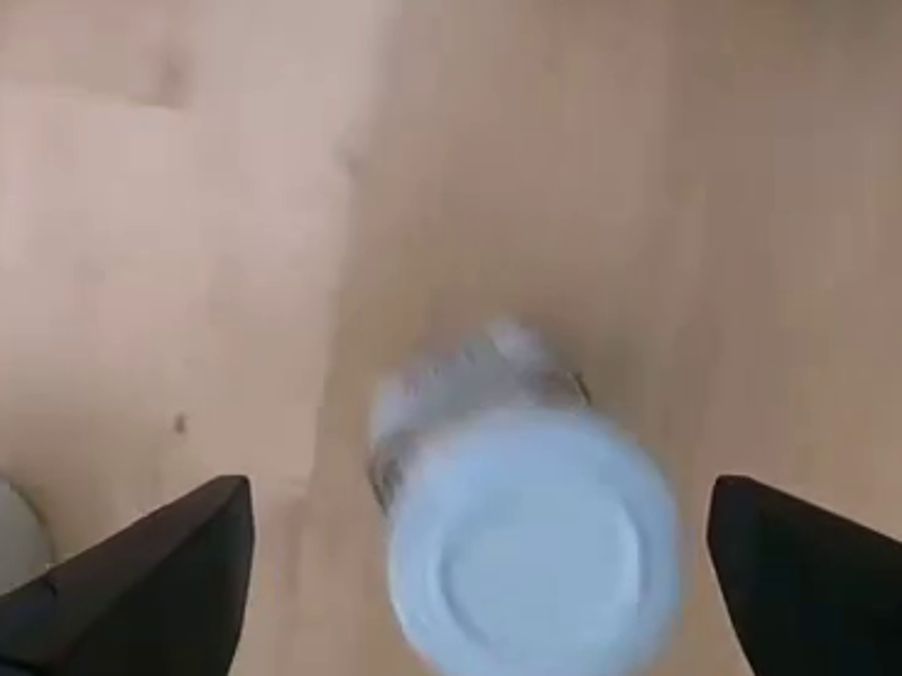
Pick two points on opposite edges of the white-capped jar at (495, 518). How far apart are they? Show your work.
Actual size ≈ 4.1 cm
Opposite edges: (389, 537), (669, 489)
Apparent size = √((669 − 389)² + (537 − 489)²) = 284 px
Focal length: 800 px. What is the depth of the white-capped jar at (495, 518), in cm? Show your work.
Depth = focal length × actual size / apparent size = 800 × 4.1 / 284 = 11.5 cm
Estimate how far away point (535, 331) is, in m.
0.216
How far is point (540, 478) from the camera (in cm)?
11.2
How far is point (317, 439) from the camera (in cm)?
22.1
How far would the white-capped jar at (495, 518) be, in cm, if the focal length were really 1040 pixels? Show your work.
Depth = focal length × actual size / apparent size = 1040 × 4.1 / 284 = 15.0 cm
